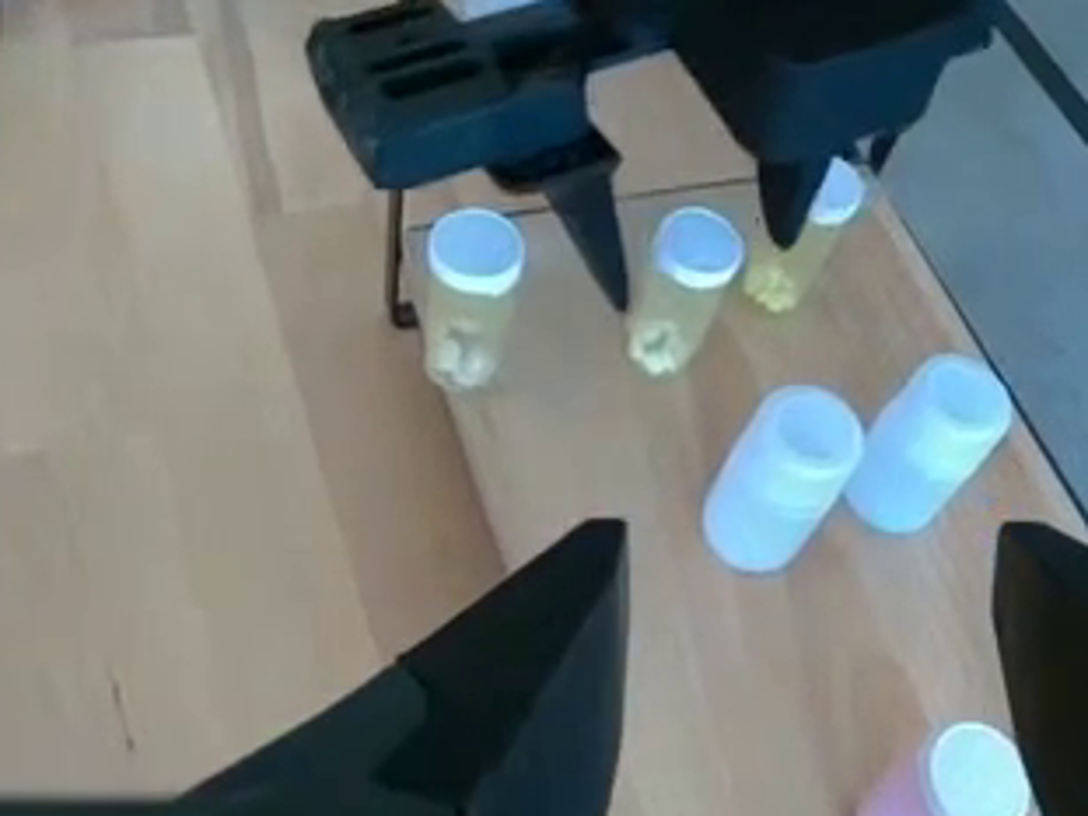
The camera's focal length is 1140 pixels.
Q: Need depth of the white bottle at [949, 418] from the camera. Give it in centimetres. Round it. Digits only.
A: 33
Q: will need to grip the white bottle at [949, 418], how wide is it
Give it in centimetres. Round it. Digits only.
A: 3
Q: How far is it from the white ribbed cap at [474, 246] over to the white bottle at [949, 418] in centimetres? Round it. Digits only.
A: 15
